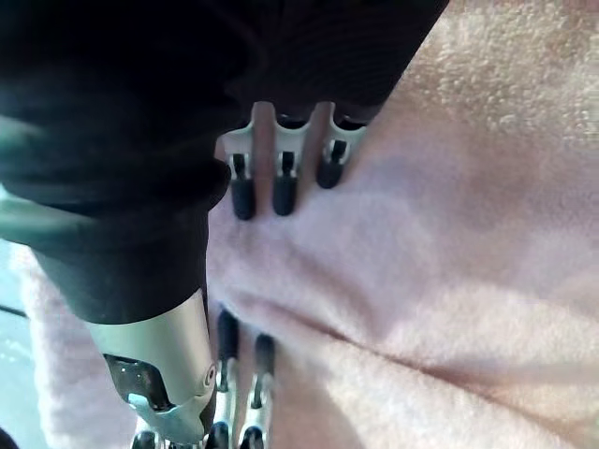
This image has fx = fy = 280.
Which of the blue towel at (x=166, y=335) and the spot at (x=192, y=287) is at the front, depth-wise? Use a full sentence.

I don't see the blue towel anywhere in the frame.

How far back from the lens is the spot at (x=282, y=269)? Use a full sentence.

In this image, the depth of the spot at (x=282, y=269) is roughly 6.7 inches.

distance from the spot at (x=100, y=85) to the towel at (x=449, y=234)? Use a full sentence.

Going straight from the spot at (x=100, y=85) to the towel at (x=449, y=234) covers 6.7 inches.

